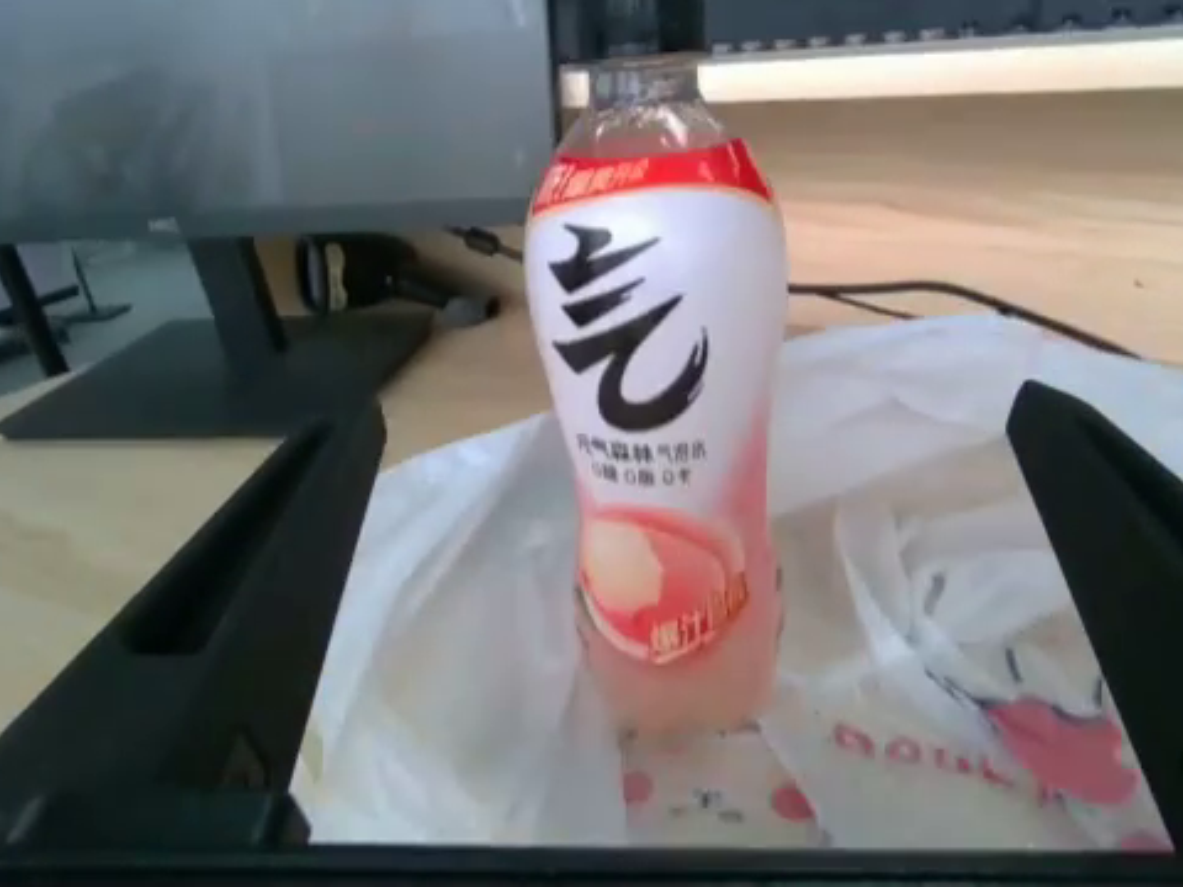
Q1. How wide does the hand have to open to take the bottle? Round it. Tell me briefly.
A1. 2 inches, roughly.

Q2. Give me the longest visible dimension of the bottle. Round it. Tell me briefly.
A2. About 7 inches.

